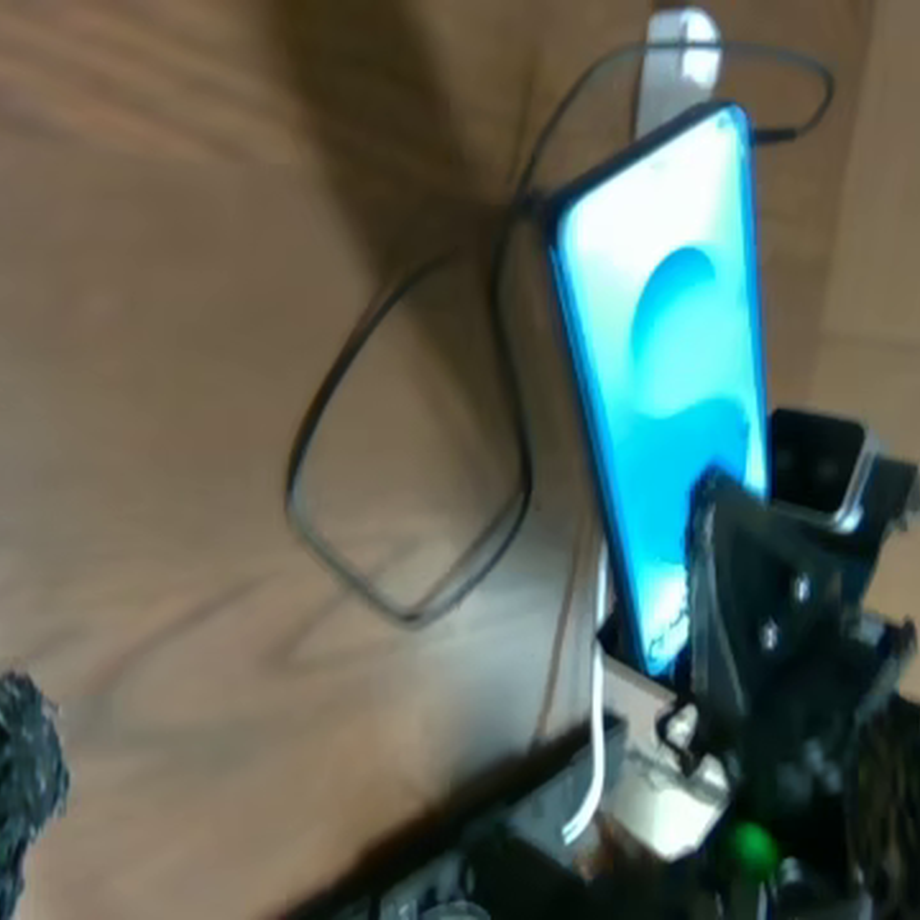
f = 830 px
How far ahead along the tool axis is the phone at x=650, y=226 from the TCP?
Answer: 13.8 cm in the pointing direction.
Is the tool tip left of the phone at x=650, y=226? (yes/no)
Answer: yes
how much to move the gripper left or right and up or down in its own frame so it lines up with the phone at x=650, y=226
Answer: You'd move 4.8 cm right and 3.4 cm up.
